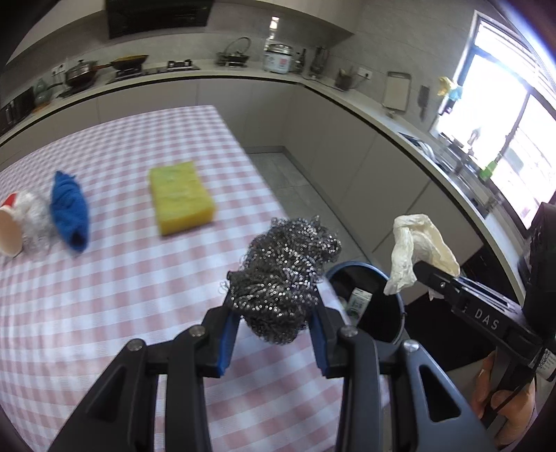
Of the spot at pixel (x=155, y=351) and the spot at pixel (x=278, y=378), the shallower in depth is the spot at pixel (x=155, y=351).
The spot at pixel (x=244, y=182) has a depth from the camera of 29 cm.
Given the spot at pixel (x=141, y=205) and the spot at pixel (x=416, y=194), the farther one from the lens is the spot at pixel (x=416, y=194).
The spot at pixel (x=162, y=176) sits 23 cm from the camera.
